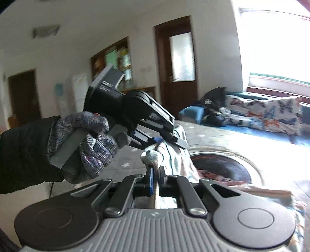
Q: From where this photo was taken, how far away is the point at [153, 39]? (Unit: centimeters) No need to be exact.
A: 251
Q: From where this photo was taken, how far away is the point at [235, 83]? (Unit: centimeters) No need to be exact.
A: 184
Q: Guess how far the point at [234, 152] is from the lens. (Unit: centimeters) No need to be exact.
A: 43
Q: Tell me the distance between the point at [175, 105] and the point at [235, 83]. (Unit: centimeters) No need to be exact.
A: 135
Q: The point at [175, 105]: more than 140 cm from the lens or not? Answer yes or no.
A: yes
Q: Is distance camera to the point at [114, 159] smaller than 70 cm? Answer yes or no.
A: yes
